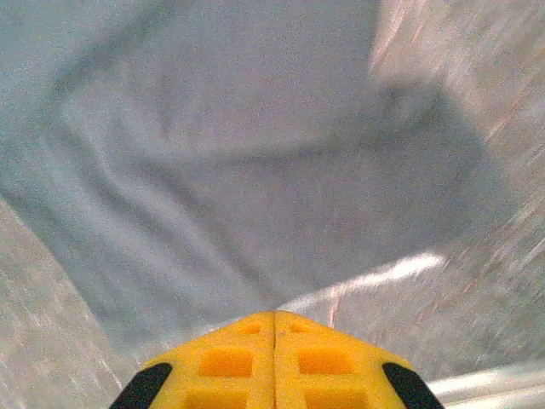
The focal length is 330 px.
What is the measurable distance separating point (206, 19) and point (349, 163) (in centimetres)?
8.9

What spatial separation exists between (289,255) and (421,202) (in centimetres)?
6.3

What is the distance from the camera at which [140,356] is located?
0.187 m

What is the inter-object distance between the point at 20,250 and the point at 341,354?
0.659 ft

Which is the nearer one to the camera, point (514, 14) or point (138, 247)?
point (514, 14)

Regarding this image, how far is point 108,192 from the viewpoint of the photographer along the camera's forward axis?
17.1 cm

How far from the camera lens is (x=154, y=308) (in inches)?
7.03

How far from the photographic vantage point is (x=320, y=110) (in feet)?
0.469

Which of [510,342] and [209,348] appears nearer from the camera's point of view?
[209,348]

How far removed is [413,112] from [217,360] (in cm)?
11.8

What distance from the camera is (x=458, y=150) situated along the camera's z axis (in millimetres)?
135

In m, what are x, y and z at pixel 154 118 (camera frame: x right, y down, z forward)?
(-0.058, -0.040, 0.159)

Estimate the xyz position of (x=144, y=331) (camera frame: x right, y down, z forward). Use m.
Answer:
(-0.073, 0.071, 0.183)

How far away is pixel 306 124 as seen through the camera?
5.72 inches

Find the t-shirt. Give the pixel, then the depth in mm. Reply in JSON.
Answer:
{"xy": [247, 162], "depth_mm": 154}

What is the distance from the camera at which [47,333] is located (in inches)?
7.77

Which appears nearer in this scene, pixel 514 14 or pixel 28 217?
pixel 514 14

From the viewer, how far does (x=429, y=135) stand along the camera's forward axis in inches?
5.36
